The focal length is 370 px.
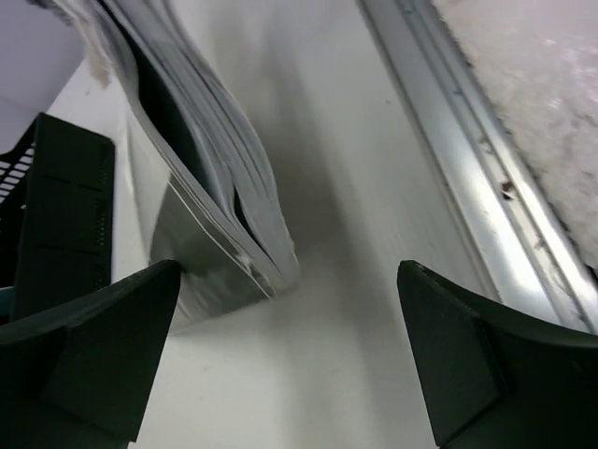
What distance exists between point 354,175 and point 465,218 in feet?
0.24

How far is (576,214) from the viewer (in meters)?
0.15

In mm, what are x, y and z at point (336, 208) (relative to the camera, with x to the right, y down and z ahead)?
(22, -13, 233)

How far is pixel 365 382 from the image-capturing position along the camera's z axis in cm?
19.6

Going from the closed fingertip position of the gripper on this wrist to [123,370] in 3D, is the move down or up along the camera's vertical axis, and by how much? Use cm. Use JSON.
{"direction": "down", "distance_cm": 2.5}

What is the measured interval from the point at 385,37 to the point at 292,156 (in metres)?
0.10

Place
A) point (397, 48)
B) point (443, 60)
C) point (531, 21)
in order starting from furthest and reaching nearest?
point (397, 48), point (443, 60), point (531, 21)

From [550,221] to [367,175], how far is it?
99 mm

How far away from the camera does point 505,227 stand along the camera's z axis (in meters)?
0.17

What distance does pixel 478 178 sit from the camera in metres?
0.18

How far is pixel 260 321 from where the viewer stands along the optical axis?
0.834 ft

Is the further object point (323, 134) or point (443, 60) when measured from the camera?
point (323, 134)

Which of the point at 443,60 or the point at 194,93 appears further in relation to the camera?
the point at 443,60

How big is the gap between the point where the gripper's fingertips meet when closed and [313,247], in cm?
8.9

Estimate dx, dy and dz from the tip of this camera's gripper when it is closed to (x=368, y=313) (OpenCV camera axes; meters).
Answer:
(0.043, 0.031, 0.055)

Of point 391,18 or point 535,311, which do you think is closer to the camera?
point 535,311

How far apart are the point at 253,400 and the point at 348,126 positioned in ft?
0.63

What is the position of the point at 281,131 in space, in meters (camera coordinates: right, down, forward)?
(-0.015, -0.076, 0.283)

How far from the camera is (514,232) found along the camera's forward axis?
0.17 metres

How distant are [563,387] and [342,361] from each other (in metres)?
0.16

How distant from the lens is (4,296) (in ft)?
1.14

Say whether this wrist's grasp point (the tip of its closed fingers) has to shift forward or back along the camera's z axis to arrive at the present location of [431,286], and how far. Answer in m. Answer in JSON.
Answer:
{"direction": "back", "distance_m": 0.036}

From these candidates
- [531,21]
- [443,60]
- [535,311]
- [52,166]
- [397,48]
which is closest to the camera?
[535,311]

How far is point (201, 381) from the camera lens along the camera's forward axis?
27.9 cm

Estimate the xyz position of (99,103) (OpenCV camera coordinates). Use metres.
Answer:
(-0.315, -0.196, 0.564)

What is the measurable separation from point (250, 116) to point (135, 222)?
189 mm

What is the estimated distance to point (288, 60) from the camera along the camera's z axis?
298 millimetres
